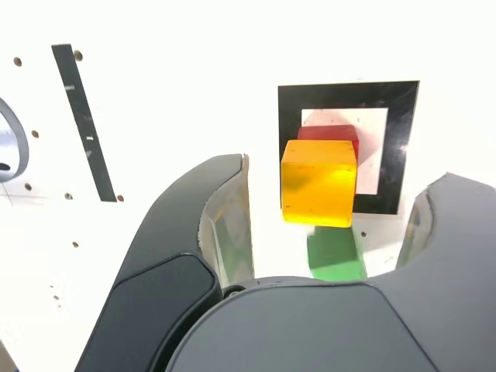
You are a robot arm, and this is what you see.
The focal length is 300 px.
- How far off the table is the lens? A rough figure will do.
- 0.24 metres
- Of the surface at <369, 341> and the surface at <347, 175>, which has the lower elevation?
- The surface at <347, 175>
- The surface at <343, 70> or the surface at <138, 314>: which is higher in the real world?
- The surface at <138, 314>
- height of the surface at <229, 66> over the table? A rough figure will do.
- 0.00 metres
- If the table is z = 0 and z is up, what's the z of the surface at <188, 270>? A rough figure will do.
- 0.19 metres
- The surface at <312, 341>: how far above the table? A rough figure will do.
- 0.20 metres
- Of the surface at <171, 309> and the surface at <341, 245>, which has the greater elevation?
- The surface at <171, 309>
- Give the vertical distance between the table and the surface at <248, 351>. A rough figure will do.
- 0.21 metres
